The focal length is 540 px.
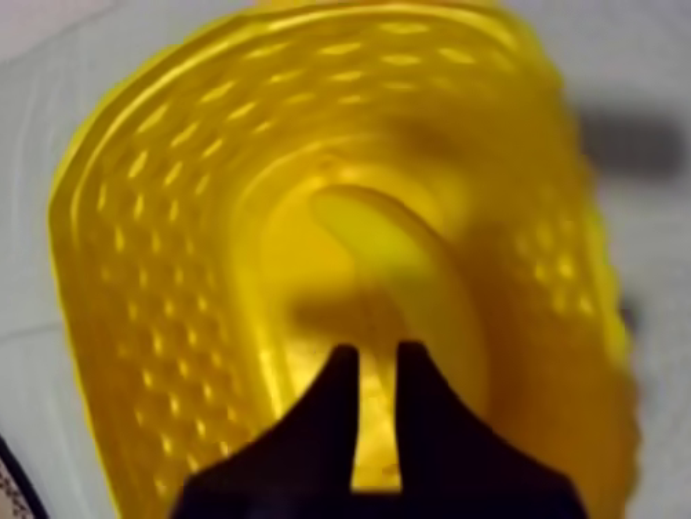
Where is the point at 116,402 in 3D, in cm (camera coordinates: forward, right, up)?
(18.2, -8.6, -5.3)

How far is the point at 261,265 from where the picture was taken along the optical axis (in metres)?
0.249

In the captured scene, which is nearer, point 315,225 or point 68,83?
point 315,225

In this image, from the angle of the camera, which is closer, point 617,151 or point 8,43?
point 617,151

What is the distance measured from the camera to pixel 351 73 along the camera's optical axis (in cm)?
19.3

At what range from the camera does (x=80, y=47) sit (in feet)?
1.006

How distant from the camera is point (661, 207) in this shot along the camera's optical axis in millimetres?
224

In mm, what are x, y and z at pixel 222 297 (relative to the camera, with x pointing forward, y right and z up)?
(242, -56, -17)

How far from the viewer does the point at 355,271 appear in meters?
0.237

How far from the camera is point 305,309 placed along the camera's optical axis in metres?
0.243

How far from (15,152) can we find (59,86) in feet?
0.185

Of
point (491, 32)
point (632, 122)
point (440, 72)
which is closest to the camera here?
point (491, 32)

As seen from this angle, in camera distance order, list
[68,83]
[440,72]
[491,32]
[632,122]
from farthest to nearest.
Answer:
[68,83] → [632,122] → [440,72] → [491,32]

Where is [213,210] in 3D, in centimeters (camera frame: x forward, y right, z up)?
(23.5, -5.9, 2.2)

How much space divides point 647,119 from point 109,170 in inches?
9.59

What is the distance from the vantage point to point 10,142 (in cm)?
32.0

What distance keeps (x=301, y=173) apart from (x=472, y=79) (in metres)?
0.093

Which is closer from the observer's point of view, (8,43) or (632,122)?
(632,122)

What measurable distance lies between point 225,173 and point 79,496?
0.240 metres

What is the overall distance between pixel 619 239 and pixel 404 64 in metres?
0.133

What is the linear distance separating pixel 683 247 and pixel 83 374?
265 millimetres

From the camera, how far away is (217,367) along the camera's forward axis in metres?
0.232

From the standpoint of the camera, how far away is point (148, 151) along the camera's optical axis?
0.651 ft
